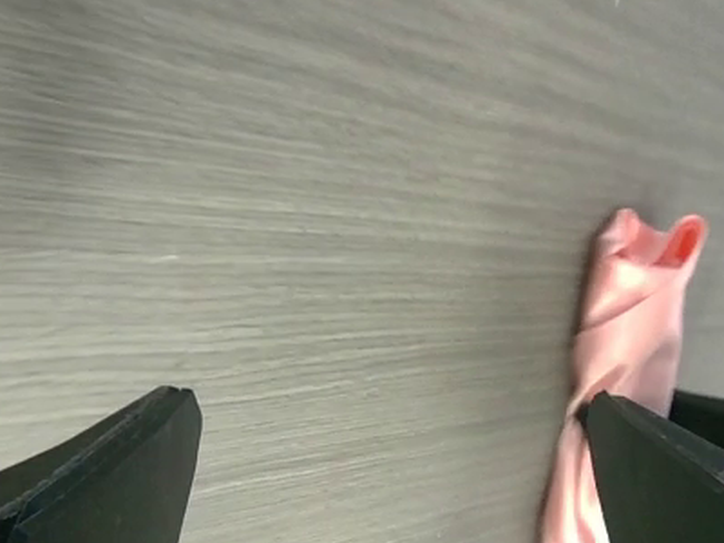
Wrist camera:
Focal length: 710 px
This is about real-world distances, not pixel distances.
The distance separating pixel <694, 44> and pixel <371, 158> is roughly 0.202 metres.
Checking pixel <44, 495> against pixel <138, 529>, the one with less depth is pixel <44, 495>.
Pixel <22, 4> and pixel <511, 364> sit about 0.250 metres from each other.
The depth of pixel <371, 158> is 0.254 metres.
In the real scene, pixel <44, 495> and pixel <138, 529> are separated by 0.030 metres, point to point.
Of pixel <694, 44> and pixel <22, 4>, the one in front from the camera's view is pixel <22, 4>.
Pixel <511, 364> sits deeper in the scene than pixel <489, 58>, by 0.070 metres.
